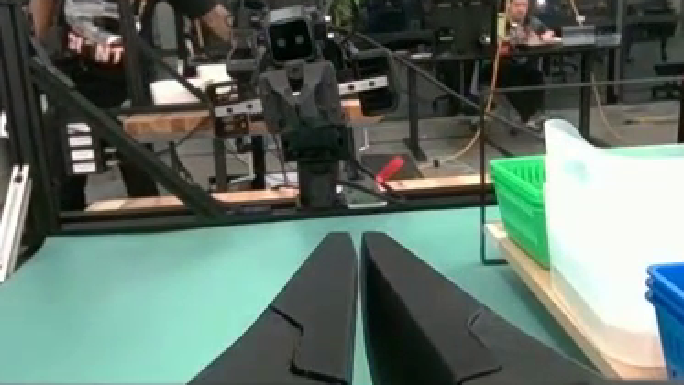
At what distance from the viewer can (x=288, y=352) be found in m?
0.066

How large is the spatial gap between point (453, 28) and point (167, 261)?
3228 mm

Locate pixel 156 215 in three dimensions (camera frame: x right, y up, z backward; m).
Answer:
(-0.241, -0.029, -0.771)

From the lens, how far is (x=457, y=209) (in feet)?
2.502

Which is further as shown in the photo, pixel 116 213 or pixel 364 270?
pixel 116 213

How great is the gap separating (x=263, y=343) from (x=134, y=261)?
2.126ft

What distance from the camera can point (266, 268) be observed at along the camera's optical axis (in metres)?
0.632

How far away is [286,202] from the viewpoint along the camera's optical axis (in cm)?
78.6

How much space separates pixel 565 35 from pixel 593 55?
25.0 centimetres

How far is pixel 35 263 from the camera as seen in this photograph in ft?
2.227

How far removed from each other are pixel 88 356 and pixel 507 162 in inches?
15.98

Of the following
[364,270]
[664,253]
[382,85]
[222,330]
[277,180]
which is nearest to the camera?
[364,270]

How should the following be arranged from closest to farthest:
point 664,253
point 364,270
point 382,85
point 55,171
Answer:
point 364,270 → point 664,253 → point 382,85 → point 55,171

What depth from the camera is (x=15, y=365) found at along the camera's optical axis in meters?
0.469

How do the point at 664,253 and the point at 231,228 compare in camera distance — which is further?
the point at 231,228

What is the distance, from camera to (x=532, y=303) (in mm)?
539

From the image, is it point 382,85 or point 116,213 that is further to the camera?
point 116,213

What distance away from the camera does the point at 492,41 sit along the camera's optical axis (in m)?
3.662

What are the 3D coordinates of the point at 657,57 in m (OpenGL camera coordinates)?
(2.031, 0.873, -3.920)

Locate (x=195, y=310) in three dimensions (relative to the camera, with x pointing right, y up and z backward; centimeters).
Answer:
(-13.5, -10.8, -54.9)

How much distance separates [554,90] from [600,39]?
1.368 ft

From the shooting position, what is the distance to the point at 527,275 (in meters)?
0.509

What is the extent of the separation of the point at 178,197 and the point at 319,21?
295 mm
